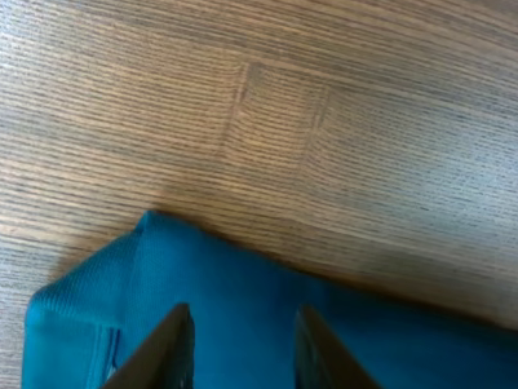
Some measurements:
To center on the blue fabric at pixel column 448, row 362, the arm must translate right.
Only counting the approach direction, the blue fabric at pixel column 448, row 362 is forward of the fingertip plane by 70 millimetres.
